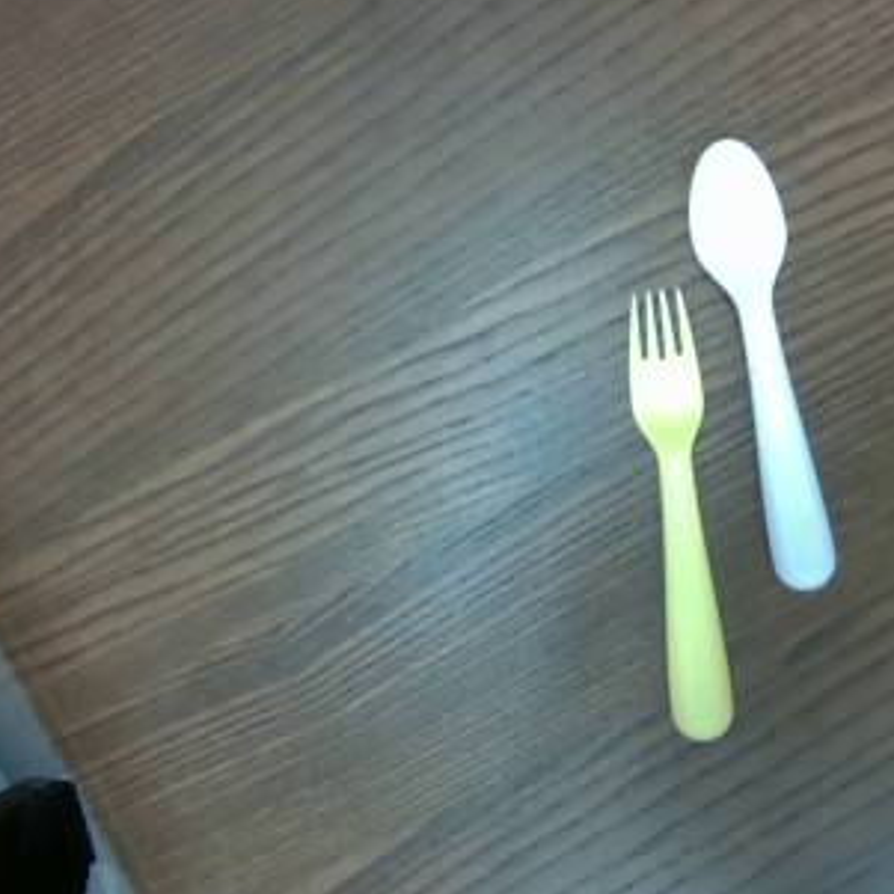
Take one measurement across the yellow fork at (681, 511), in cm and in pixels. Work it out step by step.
Real span ~ 16.2 cm
Opposite edges: (653, 295), (711, 737)
Span in the image = sqrt((711 - 653)**2 + (737 - 295)**2) = 446 px
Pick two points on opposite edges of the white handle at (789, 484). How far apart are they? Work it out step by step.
Real span ~ 10.5 cm
Opposite edges: (752, 300), (810, 588)
Span in the image = sqrt((810 - 752)**2 + (588 - 300)**2) = 294 px
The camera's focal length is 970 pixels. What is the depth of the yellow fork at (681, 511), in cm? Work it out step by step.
Depth = focal length * real span / span in the image = 970 * 16.2 / 446 = 35.2 cm
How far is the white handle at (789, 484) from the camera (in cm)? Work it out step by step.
Depth = focal length * real span / span in the image = 970 * 10.5 / 294 = 34.6 cm
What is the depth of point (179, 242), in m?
0.37
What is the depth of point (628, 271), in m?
0.35
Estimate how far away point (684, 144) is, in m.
0.35
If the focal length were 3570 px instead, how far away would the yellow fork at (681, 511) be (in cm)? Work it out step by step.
Depth = focal length * real span / span in the image = 3570 * 16.2 / 446 = 129.7 cm
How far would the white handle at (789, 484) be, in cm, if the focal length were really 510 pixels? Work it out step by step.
Depth = focal length * real span / span in the image = 510 * 10.5 / 294 = 18.2 cm
